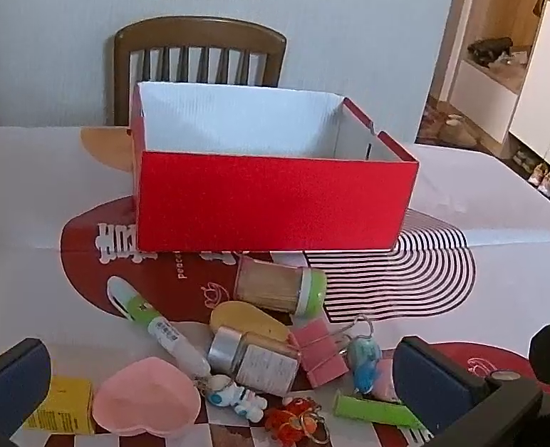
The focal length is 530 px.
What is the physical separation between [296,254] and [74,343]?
0.818 ft

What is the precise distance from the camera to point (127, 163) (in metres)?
0.654

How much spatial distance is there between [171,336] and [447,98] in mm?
3286

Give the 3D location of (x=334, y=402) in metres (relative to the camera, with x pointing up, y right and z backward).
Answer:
(-0.140, 0.049, -0.403)

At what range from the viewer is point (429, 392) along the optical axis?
0.119 metres

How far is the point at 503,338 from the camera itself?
504mm

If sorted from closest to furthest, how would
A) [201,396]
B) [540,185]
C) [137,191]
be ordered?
1. [201,396]
2. [137,191]
3. [540,185]

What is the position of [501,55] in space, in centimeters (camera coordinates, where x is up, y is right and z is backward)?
(101.9, 141.7, -296.6)

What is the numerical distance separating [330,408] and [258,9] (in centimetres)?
114.9

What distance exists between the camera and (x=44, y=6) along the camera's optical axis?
45.15 inches

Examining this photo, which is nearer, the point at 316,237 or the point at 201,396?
the point at 201,396

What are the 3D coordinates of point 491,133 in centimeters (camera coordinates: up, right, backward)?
(52.4, 129.4, -296.3)

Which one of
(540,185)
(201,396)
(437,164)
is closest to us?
(201,396)

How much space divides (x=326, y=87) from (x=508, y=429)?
148.8cm

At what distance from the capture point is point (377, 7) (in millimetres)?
1394

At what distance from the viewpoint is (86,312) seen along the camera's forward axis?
43.7 cm

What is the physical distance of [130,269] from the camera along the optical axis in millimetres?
490

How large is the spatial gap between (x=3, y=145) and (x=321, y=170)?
0.429m

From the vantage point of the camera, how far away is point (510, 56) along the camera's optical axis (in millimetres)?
2946

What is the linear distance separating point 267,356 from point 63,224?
27.5 centimetres

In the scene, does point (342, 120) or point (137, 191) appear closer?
point (137, 191)

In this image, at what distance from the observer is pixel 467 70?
3.083m

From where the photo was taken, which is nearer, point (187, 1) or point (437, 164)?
point (437, 164)
